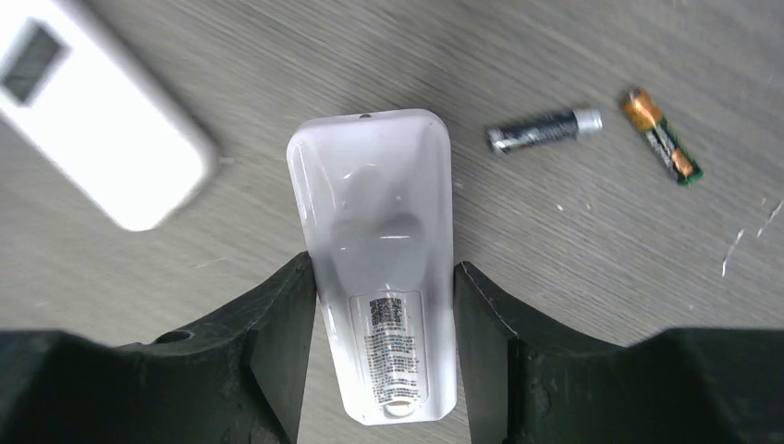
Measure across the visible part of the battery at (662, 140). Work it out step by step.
True size ≈ 4.4 cm
Edges: (628, 92), (693, 182)
Size in the image = √((693 - 628)² + (182 - 92)²) = 111 px
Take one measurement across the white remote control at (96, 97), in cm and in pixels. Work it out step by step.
True size ≈ 5.6 cm
Edges: (42, 152), (135, 59)
Size in the image = √((135 - 42)² + (152 - 59)²) = 132 px
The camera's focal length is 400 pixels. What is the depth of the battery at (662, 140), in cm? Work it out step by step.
Depth = focal length × true size / size in the image = 400 × 4.4 / 111 = 15.9 cm
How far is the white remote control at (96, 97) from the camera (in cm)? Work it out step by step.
Depth = focal length × true size / size in the image = 400 × 5.6 / 132 = 17.0 cm
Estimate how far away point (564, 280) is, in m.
0.18
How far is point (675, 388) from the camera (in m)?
0.04
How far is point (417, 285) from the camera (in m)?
0.13
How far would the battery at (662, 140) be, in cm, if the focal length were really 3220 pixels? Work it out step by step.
Depth = focal length × true size / size in the image = 3220 × 4.4 / 111 = 127.6 cm
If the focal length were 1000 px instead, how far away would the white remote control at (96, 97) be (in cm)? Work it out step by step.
Depth = focal length × true size / size in the image = 1000 × 5.6 / 132 = 42.4 cm
